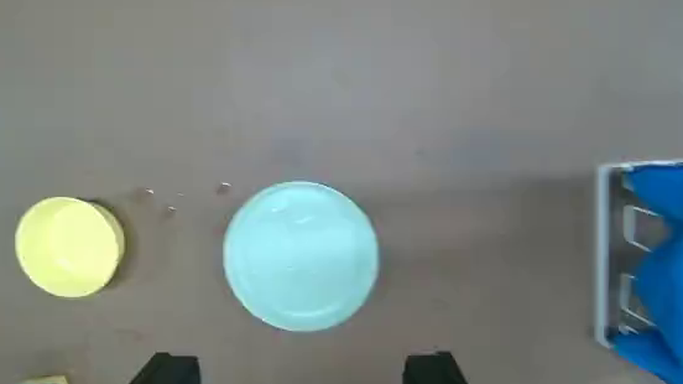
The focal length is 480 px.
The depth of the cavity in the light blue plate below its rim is 0.5 in.
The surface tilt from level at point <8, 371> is 0 degrees.
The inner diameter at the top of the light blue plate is 6.8 in.
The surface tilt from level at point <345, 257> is 5 degrees.
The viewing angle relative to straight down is 6 degrees.
